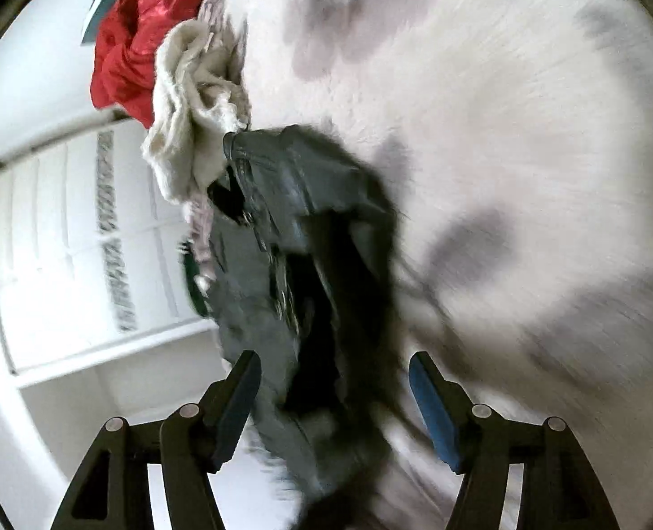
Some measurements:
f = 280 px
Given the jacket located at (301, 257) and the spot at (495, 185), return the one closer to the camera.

the spot at (495, 185)

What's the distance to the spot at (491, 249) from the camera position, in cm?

10.0 centimetres

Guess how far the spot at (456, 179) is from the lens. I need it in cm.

10.7 centimetres

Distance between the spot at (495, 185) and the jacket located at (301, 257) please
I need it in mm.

105 millimetres

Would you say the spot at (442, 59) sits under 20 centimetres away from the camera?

yes

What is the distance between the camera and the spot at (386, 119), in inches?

5.2 inches

